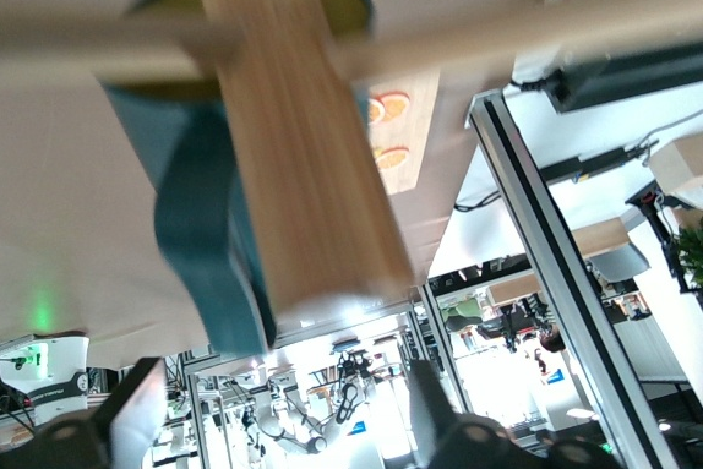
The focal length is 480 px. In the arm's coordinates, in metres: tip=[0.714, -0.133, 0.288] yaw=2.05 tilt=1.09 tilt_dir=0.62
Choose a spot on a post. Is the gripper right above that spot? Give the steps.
Post: pixel (300, 134)
Spot straight below the gripper: above the picture
Gap right in the picture ≈ 0.019 m
Gap up in the picture ≈ 0.108 m (measured in the arm's xy plane; from this camera angle, the point appears below the landing spot)
Picture right, in the arm's axes = (cos(yaw), sin(yaw)) = (cos(2.05), sin(2.05)) = (-0.461, 0.887)
Picture up, in the arm's axes = (-sin(yaw), cos(yaw)) = (-0.887, -0.461)
Move = gap right * picture right + gap up * picture up = 0.019 * (-0.461, 0.887) + 0.108 * (-0.887, -0.461) = (-0.105, -0.033) m
New position = tip + move = (0.714, -0.133) + (-0.105, -0.033) = (0.609, -0.166) m
Length of the move = sqrt((-0.105)^2 + (-0.033)^2) = 0.110 m
Lined up (within 0.02 m)? 0.110 >= 0.02, so no
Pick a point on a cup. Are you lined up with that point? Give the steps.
Cup: pixel (195, 221)
Spot straight below the gripper: above the picture
Gap right in the picture ≈ -0.007 m
Gap up in the picture ≈ 0.073 m (measured in the arm's xy plane; from this camera angle, the point appears below the landing spot)
Picture right, in the arm's axes = (cos(yaw), sin(yaw)) = (cos(2.05), sin(2.05)) = (-0.461, 0.887)
Picture up, in the arm's axes = (-sin(yaw), cos(yaw)) = (-0.887, -0.461)
Move = gap right * picture right + gap up * picture up = -0.007 * (-0.461, 0.887) + 0.073 * (-0.887, -0.461) = (-0.062, -0.040) m
New position = tip + move = (0.714, -0.133) + (-0.062, -0.040) = (0.652, -0.173) m
Length of the move = sqrt((-0.062)^2 + (-0.040)^2) = 0.074 m
Lined up (within 0.02 m)? 0.074 >= 0.02, so no
